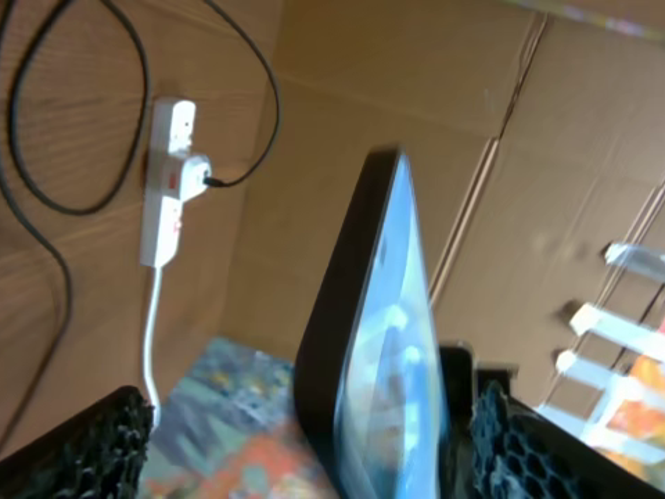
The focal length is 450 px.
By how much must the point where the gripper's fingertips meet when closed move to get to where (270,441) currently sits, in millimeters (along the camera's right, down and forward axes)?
(-160, 473, 1085)

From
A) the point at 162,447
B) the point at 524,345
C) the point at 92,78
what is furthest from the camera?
the point at 162,447

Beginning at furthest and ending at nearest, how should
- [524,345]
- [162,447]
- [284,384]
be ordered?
[162,447] > [284,384] > [524,345]

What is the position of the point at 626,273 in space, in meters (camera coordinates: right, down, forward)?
(0.566, 0.047, 0.877)

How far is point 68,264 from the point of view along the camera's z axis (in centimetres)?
41.9

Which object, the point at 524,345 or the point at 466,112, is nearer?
the point at 466,112

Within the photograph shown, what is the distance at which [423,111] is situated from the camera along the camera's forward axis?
839 millimetres

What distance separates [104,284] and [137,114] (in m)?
0.191

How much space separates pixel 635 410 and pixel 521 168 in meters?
0.588

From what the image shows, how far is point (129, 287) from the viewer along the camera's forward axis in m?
0.559

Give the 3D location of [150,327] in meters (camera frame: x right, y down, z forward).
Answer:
(-0.265, 0.114, 0.643)

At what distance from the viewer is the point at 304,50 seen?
2.752 ft

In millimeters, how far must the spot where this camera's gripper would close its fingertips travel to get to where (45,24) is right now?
351

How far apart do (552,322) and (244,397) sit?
2.446 feet

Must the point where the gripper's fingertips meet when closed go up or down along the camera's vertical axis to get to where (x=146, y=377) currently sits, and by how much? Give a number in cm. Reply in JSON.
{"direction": "down", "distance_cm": 16.5}

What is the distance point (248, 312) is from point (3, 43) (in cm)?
81.3

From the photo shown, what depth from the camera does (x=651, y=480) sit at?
1.018 m

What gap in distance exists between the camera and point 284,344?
105.9 cm

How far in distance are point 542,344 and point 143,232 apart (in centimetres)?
81.4

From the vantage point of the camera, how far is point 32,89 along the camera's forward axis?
31.7cm

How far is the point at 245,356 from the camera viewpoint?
1.105 metres

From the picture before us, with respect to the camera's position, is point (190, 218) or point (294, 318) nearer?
point (190, 218)

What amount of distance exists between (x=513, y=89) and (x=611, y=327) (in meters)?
0.513

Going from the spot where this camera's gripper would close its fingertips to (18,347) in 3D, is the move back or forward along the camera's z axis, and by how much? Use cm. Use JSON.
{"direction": "forward", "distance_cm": 28.8}

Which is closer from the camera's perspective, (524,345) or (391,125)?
(391,125)

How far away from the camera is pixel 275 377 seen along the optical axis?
1112mm

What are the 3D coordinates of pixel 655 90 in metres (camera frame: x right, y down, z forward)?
(0.546, -0.268, 0.770)
